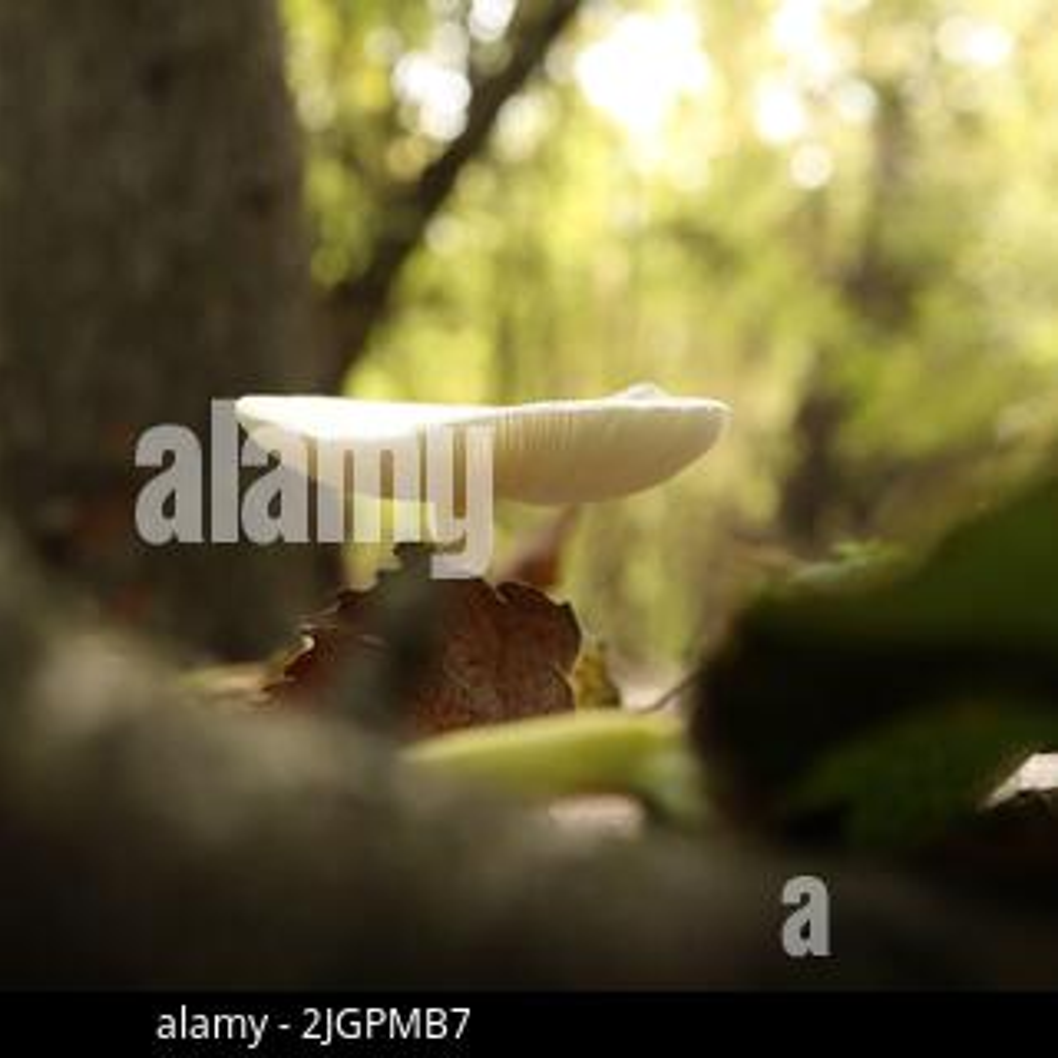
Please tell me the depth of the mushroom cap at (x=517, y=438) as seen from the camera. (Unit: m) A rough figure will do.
0.45
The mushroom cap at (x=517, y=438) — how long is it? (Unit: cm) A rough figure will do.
8
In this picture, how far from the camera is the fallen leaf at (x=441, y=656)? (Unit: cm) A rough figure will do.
42
